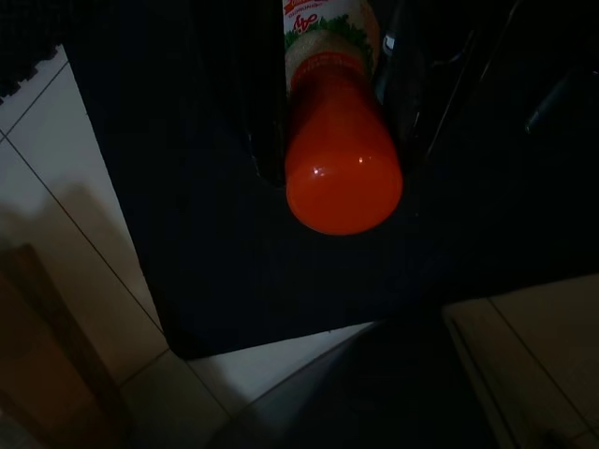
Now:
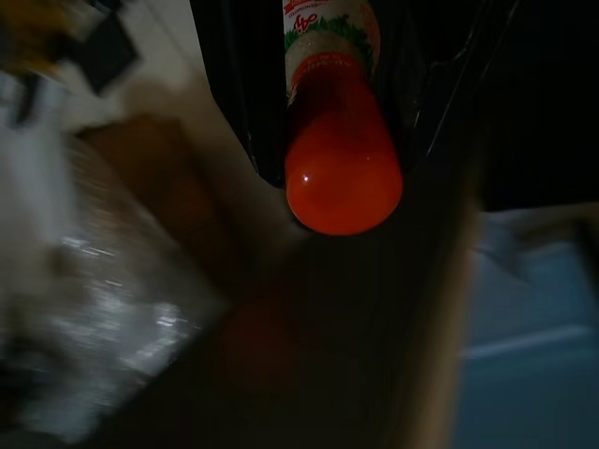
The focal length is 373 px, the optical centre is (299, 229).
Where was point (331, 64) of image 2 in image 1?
on the gripper
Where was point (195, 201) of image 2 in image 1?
[37, 347]
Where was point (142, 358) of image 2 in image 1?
out of view
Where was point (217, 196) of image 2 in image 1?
[72, 335]
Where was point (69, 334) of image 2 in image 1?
out of view
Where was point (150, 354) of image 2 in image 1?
out of view
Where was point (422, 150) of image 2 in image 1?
on the gripper
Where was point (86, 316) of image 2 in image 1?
out of view
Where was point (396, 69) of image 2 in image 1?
on the gripper
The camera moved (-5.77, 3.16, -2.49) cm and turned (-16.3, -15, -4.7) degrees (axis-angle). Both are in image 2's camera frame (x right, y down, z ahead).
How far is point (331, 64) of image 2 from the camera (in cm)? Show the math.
Same point in image 1: it moves with the camera, so can't triangulate
Depth by eye ≈ 9.2 cm
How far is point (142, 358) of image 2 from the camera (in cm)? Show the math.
Same point in image 1: out of view, so can't triangulate
Depth by eye ≈ 61.9 cm
